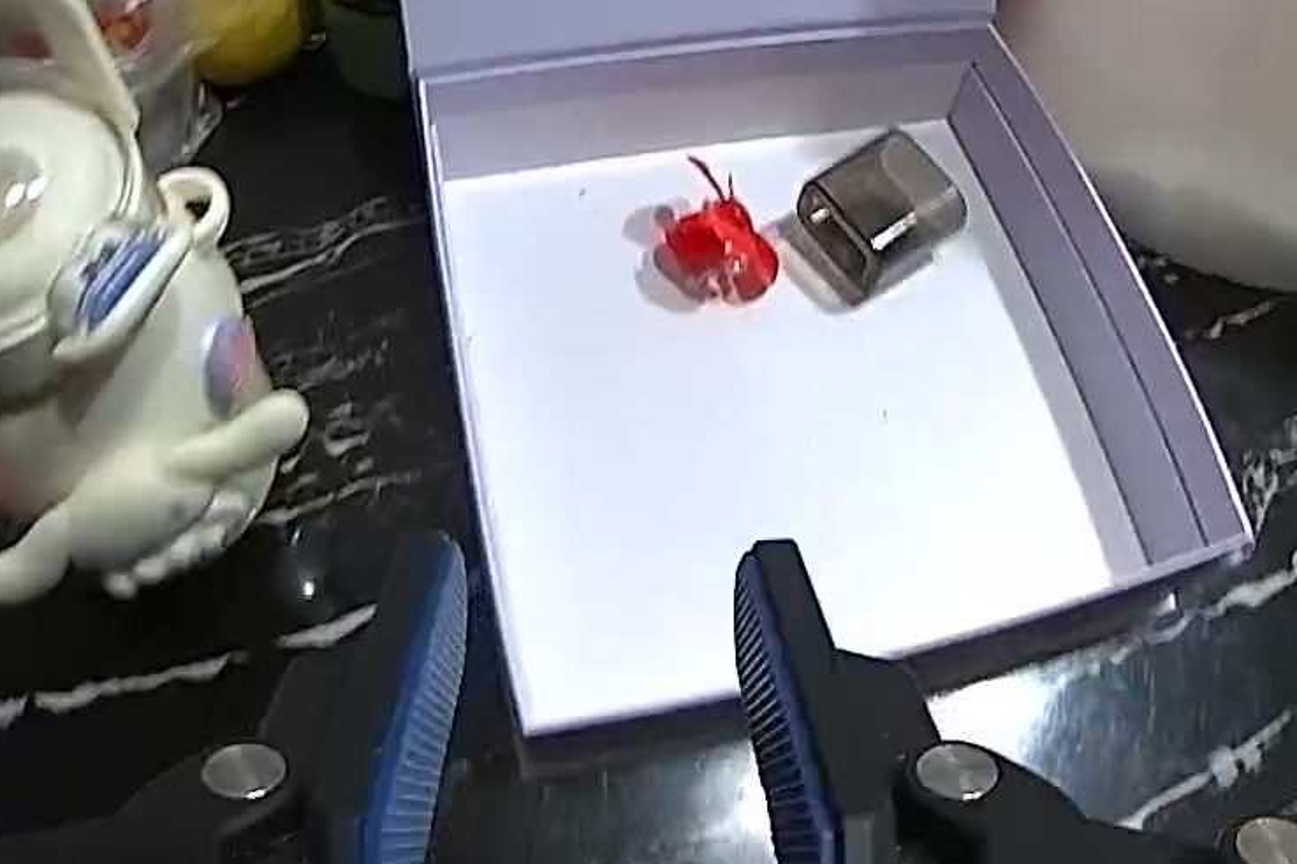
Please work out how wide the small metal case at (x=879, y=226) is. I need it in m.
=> ~0.056 meters.
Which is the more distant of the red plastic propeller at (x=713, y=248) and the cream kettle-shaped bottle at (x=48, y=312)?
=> The red plastic propeller.
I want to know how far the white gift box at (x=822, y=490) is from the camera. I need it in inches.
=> ~13.5 inches.
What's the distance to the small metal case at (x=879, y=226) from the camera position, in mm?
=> ~363 millimeters.
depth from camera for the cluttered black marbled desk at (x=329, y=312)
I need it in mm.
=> ~382 millimeters.
